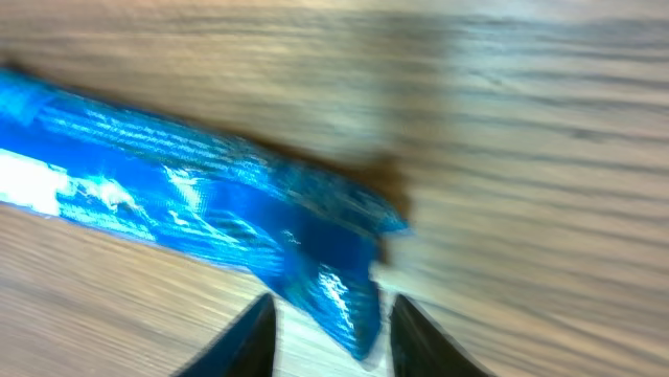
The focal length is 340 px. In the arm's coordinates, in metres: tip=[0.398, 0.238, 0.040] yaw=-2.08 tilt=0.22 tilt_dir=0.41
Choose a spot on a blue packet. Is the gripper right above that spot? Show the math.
Blue packet: pixel (178, 187)
Going straight down, the gripper lands at: (336, 294)
Offset right in the picture ≈ -0.055 m
Offset up in the picture ≈ 0.028 m
Picture right, in the arm's axes = (cos(yaw), sin(yaw)) = (cos(-2.08), sin(-2.08)) = (-0.487, -0.873)
Picture up, in the arm's axes = (-sin(yaw), cos(yaw)) = (0.873, -0.487)
Move = offset right · picture right + offset up · picture up = -0.055 · (-0.487, -0.873) + 0.028 · (0.873, -0.487) = (0.051, 0.034) m
Goal = tip + move = (0.398, 0.238) + (0.051, 0.034) = (0.449, 0.272) m
Length of the move = √(0.051² + 0.034²) = 0.061 m
Lined up (within 0.02 m)? 0.061 ≥ 0.02, so no
